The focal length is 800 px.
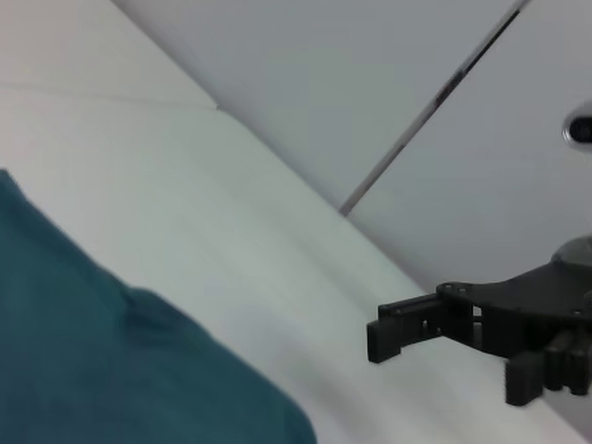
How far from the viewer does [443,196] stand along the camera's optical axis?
0.851 meters

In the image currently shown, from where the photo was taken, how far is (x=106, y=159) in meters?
0.602

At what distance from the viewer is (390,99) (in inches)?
33.88

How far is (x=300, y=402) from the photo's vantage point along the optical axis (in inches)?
19.85

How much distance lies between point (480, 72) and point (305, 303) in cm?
33.7

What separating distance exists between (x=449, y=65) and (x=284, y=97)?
18.6 cm

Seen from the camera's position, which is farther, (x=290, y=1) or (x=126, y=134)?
(x=290, y=1)

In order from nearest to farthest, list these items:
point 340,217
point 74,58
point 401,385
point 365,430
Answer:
point 365,430, point 401,385, point 74,58, point 340,217

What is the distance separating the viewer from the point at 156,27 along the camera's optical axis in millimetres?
962

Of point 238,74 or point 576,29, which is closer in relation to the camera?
point 576,29

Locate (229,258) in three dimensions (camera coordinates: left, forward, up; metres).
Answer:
(0.050, 0.603, -0.027)

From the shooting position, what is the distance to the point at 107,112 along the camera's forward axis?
2.229 ft

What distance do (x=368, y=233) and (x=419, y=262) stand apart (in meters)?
0.064

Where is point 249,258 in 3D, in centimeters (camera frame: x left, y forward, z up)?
(3.7, 62.7, -2.8)

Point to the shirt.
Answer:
(4, 357)

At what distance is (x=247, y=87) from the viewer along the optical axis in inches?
36.36

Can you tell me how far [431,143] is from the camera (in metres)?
0.849

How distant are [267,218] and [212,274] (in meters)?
0.170
